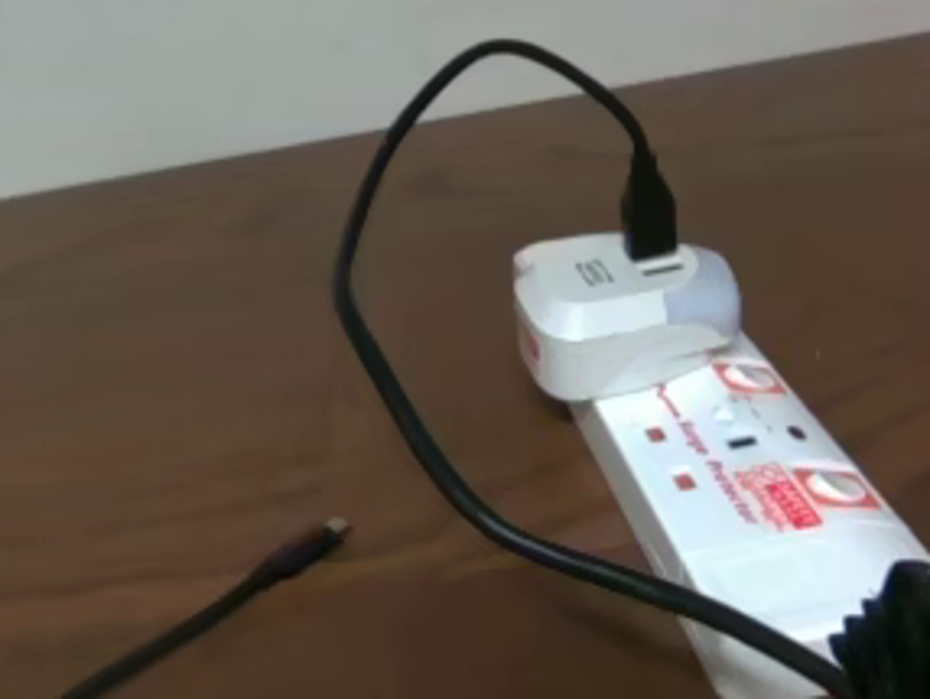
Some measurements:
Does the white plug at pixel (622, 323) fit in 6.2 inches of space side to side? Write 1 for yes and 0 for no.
1
